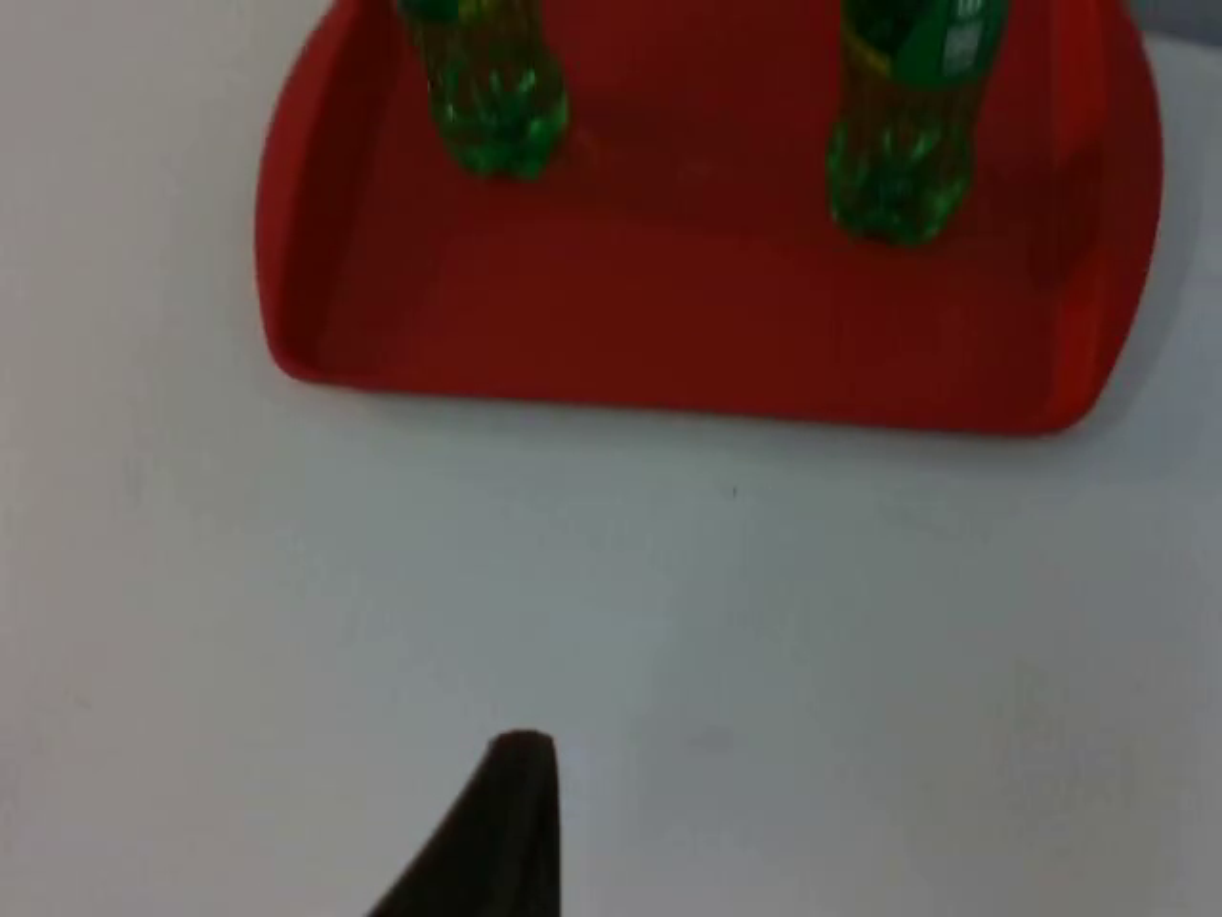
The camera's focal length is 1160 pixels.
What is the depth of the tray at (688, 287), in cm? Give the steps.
Real size ≈ 38.2 cm
Opposite edges: (256, 216), (1158, 216)
Size in pixels = 1158 - 256 = 902 px
Distance = focal length · real size / size in pixels = 1160 · 38.2 / 902 = 49.1 cm
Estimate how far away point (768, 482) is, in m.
0.473
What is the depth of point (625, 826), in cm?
42.5
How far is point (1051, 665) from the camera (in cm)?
42.8
